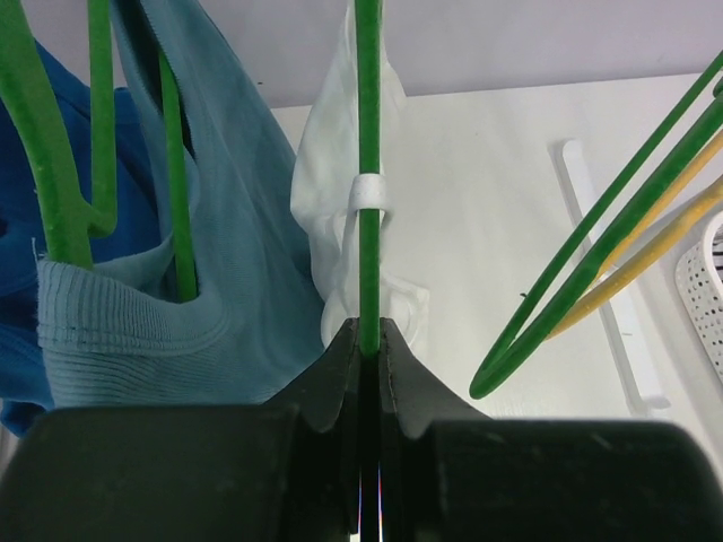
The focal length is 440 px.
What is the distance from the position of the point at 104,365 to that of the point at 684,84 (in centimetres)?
86.2

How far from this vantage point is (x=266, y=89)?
606 millimetres

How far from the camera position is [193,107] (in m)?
0.230

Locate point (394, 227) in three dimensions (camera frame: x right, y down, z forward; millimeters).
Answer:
(36, -58, 580)

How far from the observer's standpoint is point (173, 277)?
0.193 m

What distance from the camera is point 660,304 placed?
56.4 cm

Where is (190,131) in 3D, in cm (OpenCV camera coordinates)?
(-9.3, -7.3, 23.0)

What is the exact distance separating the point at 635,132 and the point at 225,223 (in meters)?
0.646

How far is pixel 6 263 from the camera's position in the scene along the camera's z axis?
18.6 centimetres

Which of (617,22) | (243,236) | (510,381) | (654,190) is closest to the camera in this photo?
(654,190)

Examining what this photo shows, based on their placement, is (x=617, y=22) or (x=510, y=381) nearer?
(x=510, y=381)

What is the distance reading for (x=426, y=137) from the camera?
2.053 feet

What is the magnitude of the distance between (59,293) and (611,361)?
58.1cm

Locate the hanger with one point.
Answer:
[368,137]

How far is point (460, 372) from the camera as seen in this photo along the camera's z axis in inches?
20.64

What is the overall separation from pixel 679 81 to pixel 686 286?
1.166 ft

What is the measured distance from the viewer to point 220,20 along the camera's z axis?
1.633ft

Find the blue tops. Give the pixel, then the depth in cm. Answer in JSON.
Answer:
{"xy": [220, 261], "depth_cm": 23.5}

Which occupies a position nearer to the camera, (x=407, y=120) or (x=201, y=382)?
(x=201, y=382)
